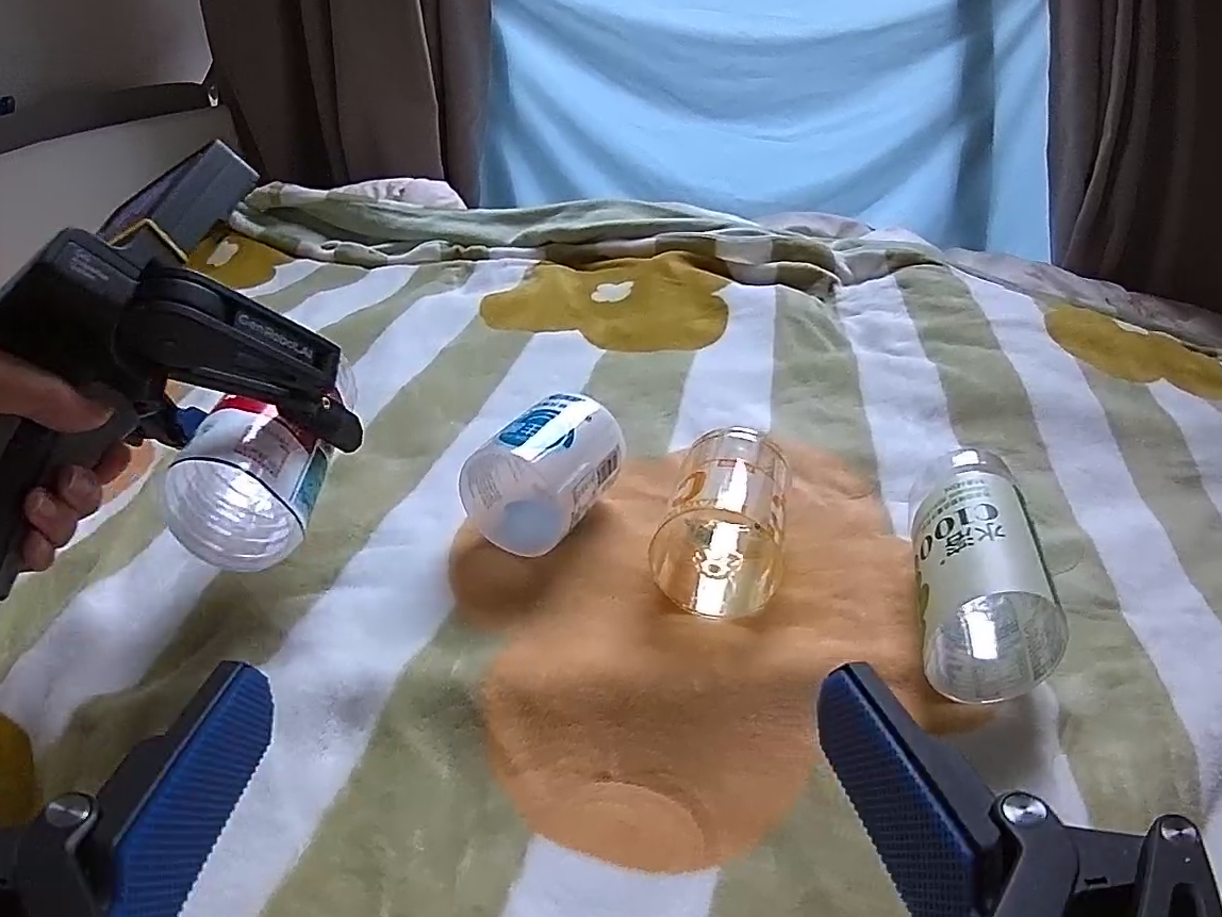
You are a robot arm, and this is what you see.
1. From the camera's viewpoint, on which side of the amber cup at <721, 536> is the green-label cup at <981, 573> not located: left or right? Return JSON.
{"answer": "left"}
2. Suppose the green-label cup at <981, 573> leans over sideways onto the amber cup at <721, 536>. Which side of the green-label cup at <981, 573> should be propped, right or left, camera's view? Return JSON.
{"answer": "left"}
